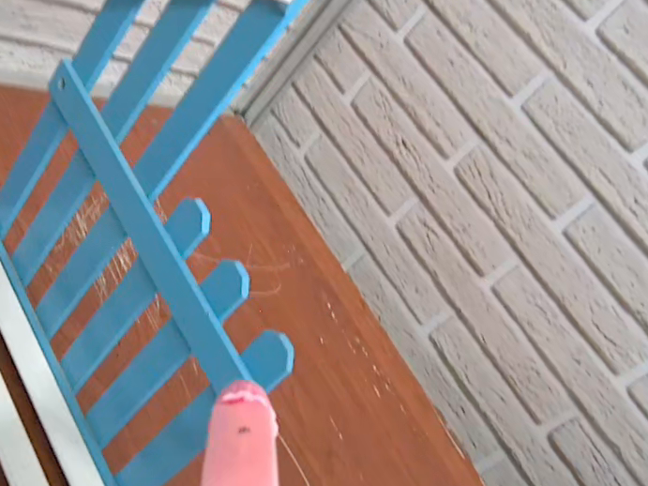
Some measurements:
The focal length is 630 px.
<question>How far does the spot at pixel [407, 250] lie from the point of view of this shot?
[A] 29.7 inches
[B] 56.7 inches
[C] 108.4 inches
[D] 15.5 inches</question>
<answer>A</answer>
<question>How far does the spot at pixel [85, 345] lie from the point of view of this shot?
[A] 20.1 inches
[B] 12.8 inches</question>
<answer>B</answer>
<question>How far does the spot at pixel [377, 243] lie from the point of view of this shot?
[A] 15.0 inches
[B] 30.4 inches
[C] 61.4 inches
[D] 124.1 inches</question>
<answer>B</answer>
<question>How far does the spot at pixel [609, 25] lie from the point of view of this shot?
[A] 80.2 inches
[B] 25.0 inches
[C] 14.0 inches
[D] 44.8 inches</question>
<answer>B</answer>
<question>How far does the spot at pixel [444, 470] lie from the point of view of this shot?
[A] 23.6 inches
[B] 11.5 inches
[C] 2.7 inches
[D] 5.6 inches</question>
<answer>A</answer>
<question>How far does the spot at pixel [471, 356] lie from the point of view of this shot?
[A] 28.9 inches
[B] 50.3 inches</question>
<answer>A</answer>
